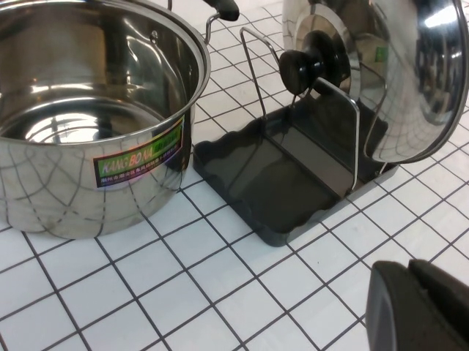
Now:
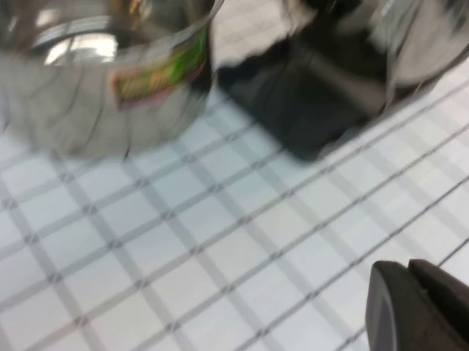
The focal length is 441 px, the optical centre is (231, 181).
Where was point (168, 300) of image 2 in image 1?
out of view
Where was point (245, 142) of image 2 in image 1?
[217, 224]
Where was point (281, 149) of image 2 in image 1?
[251, 232]
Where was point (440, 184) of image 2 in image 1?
hidden
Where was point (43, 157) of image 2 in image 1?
[13, 235]
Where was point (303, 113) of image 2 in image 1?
[272, 196]
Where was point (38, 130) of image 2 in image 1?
[11, 209]
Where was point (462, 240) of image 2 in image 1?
hidden
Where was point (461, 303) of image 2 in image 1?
on the gripper
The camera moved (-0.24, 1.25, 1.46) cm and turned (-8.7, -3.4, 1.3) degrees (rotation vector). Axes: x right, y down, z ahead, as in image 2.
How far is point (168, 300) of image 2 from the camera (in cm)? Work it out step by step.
Match in image 1: out of view, so can't triangulate
Depth: about 32.9 cm
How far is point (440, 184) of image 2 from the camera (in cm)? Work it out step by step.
Match in image 1: hidden, so can't triangulate
Depth: about 40.4 cm
